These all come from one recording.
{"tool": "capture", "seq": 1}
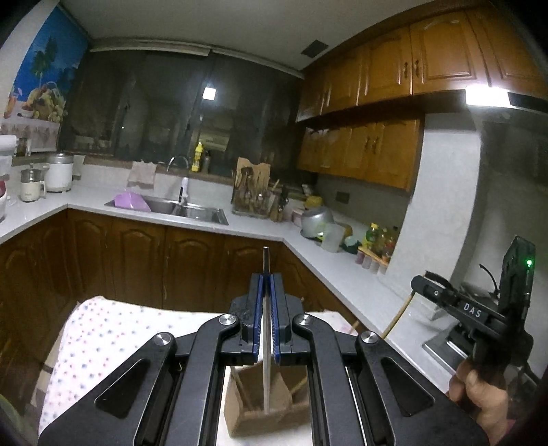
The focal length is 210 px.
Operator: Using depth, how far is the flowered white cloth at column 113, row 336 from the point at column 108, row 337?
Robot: The 3D distance between the flowered white cloth at column 113, row 336 and the point at column 108, row 337 comes to 14 mm.
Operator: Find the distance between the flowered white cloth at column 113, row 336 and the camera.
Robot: The estimated depth of the flowered white cloth at column 113, row 336 from the camera is 339 mm.
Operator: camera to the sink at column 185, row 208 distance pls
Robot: By my estimate, the sink at column 185, row 208 is 1442 mm from the camera.
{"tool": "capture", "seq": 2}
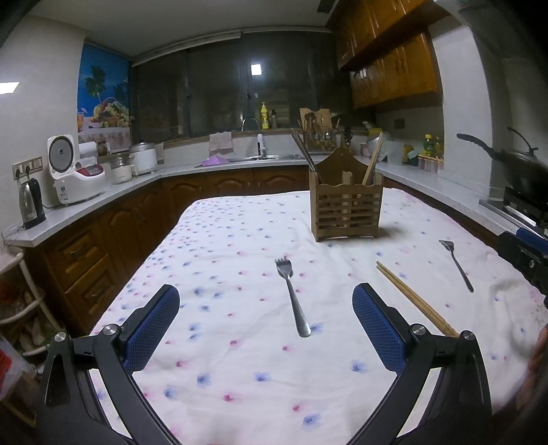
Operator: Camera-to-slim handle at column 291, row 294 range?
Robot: The distance between the lens and the slim handle at column 291, row 294 is 277 mm.
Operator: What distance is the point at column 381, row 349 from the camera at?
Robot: The range from the camera to the point at column 381, row 349 is 67 mm.
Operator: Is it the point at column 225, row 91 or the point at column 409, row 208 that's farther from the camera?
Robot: For the point at column 225, row 91 versus the point at column 409, row 208, the deeper object is the point at column 225, row 91.
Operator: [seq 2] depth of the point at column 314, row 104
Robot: The point at column 314, row 104 sits 1806 mm from the camera.
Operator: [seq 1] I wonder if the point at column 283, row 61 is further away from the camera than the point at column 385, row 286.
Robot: yes
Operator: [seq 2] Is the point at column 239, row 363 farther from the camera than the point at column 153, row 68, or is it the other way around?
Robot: Comparing how far the point at column 239, row 363 and the point at column 153, row 68 are from the camera, the farther is the point at column 153, row 68.
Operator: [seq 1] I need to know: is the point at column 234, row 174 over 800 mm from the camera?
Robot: yes
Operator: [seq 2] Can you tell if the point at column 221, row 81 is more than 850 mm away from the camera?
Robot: yes
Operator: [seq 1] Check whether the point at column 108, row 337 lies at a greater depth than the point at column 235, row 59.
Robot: no
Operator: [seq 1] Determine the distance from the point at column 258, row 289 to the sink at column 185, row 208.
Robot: The real-world distance between the point at column 258, row 289 and the sink at column 185, row 208 is approximately 1459 mm.
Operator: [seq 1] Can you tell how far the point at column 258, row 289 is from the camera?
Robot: Along the camera's viewing axis, the point at column 258, row 289 is 103 mm out.
